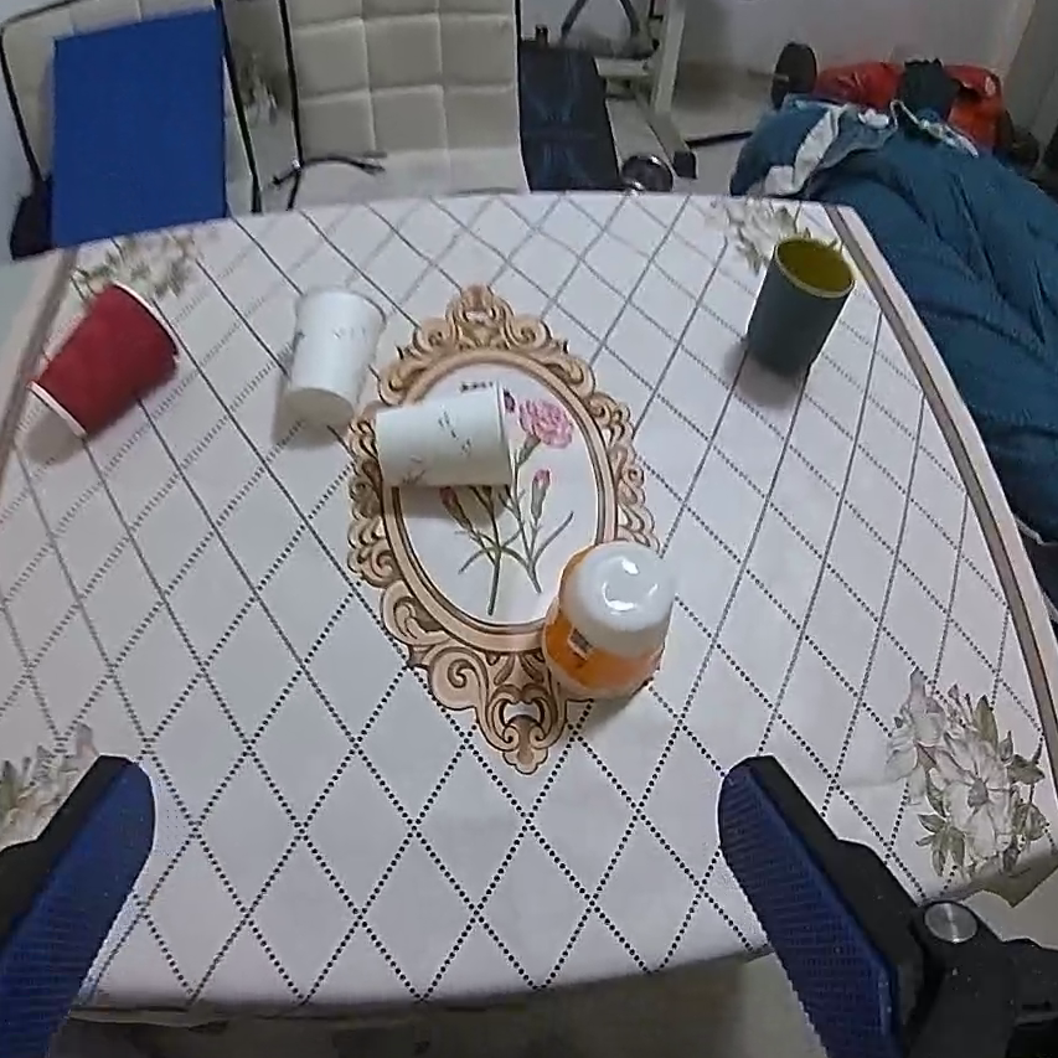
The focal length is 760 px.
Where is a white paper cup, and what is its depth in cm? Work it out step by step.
Pixel: (440, 440)
Edges: (375, 440), (511, 435)
Apparent size = sqrt((511 - 375)^2 + (440 - 435)^2) = 136 px
Actual size: about 9.0 cm
Depth = focal length * actual size / apparent size = 760 * 9.0 / 136 = 50.3 cm
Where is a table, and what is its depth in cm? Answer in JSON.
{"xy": [676, 822], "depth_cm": 42.1}
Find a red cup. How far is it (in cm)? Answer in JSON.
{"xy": [97, 357], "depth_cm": 53.8}
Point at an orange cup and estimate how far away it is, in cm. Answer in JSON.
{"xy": [608, 620], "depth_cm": 39.7}
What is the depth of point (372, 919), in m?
0.400
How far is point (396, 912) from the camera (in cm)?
40.2
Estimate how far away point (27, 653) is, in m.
0.485
